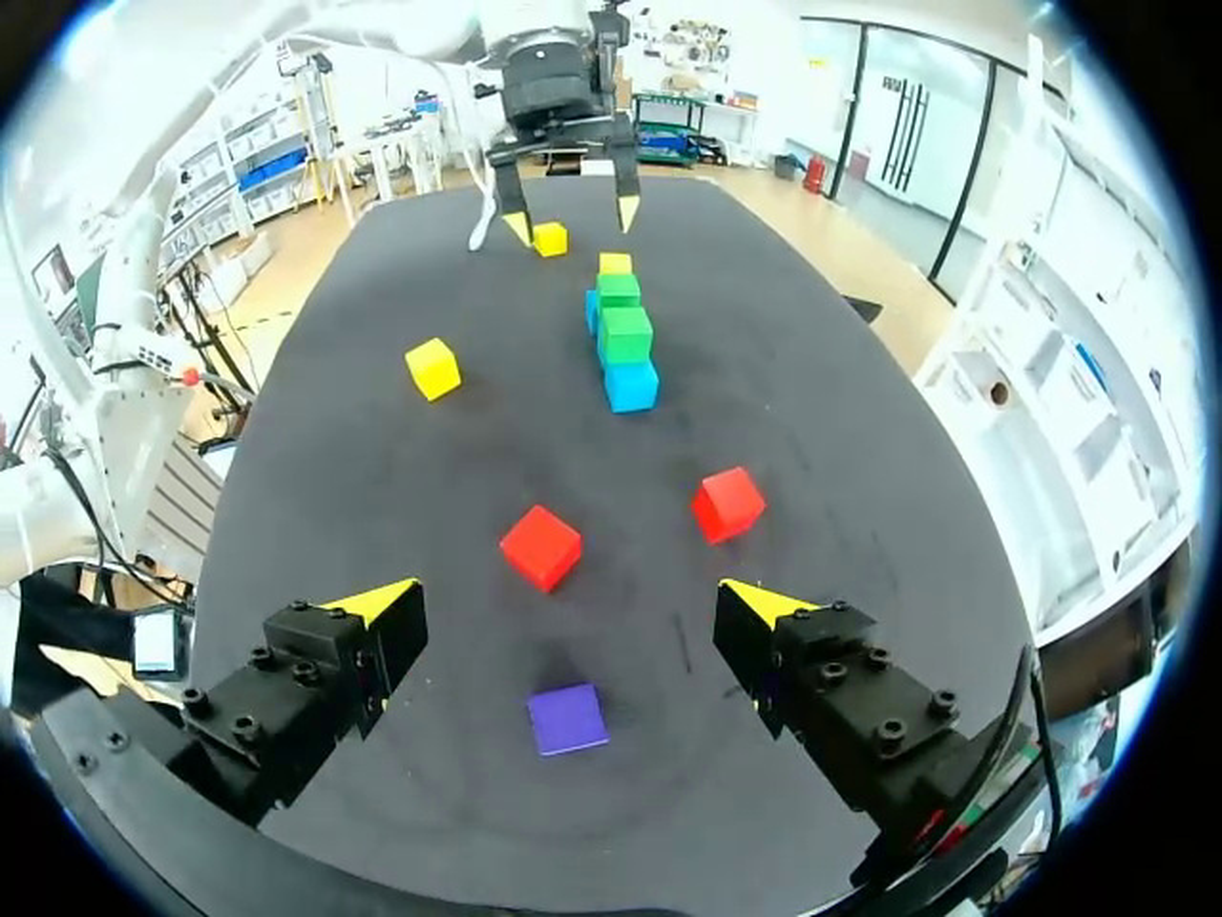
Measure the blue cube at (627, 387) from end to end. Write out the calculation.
Physical span ≈ 3.6 cm
Opposite edges: (606, 390), (657, 384)
Span in the image = √((657 - 606)² + (390 - 384)²) = 51 px
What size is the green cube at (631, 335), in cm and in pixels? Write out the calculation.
Physical span ≈ 3.4 cm
Opposite edges: (601, 337), (652, 334)
Span in the image = √((652 - 601)² + (337 - 334)²) = 51 px
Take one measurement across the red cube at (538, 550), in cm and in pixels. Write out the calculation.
Physical span ≈ 3.4 cm
Opposite edges: (520, 572), (564, 522)
Span in the image = √((564 - 520)² + (572 - 522)²) = 67 px
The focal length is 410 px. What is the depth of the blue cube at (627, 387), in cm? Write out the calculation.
Depth = focal length · physical span / span in the image = 410 · 3.6 / 51 = 28.9 cm
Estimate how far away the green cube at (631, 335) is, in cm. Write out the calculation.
Depth = focal length · physical span / span in the image = 410 · 3.4 / 51 = 27.3 cm
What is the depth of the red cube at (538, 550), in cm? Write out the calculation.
Depth = focal length · physical span / span in the image = 410 · 3.4 / 67 = 20.8 cm
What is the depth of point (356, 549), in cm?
22.1
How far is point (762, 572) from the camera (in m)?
0.219
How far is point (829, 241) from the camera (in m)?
2.343
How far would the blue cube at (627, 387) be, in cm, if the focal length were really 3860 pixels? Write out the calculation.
Depth = focal length · physical span / span in the image = 3860 · 3.6 / 51 = 272.5 cm
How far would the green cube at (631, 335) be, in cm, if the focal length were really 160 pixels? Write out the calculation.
Depth = focal length · physical span / span in the image = 160 · 3.4 / 51 = 10.7 cm
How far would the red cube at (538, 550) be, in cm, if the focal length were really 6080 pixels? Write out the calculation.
Depth = focal length · physical span / span in the image = 6080 · 3.4 / 67 = 308.5 cm
